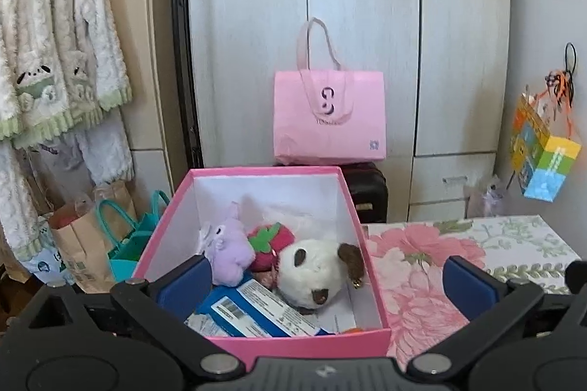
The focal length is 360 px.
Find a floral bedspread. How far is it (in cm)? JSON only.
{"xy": [409, 255], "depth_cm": 48.2}
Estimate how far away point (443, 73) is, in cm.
110.9
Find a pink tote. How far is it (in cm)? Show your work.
Location: (328, 115)
Edge pixels: (274, 91), (384, 91)
Size in the image = 384 - 274 = 110 px
Physical size ≈ 31.0 cm
Distance from the camera = focal length · physical size / size in the image = 360 · 31.0 / 110 = 101.5 cm
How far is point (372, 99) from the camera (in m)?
1.00
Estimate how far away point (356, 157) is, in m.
1.00
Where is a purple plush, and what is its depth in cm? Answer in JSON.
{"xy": [226, 246], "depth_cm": 36.0}
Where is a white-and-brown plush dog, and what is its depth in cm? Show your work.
Location: (315, 270)
Edge pixels: (320, 240), (320, 306)
Size in the image = 306 - 240 = 66 px
Physical size ≈ 6.8 cm
Distance from the camera = focal length · physical size / size in the image = 360 · 6.8 / 66 = 37.1 cm
